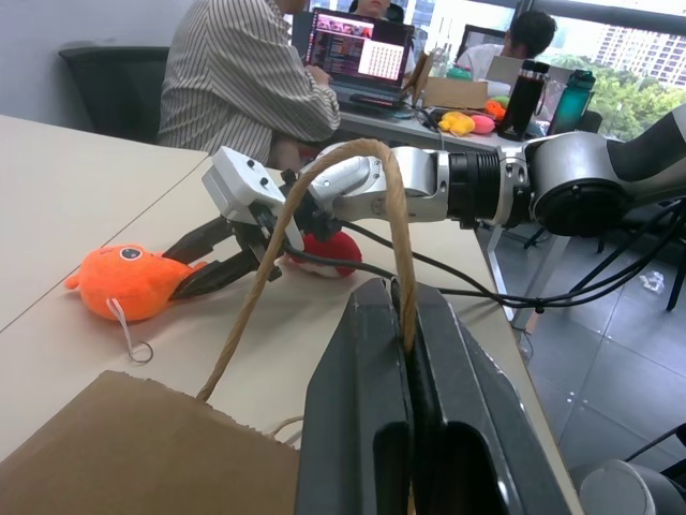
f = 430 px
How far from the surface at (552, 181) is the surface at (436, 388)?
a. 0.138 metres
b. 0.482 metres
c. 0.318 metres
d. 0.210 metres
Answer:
c
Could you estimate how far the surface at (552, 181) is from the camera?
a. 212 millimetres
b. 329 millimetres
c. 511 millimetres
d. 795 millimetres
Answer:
b
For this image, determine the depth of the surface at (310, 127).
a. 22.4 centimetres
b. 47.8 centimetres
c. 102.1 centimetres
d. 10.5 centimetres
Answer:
c
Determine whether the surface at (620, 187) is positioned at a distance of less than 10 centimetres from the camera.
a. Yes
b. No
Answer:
b
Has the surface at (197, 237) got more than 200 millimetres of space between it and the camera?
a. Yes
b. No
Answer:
a
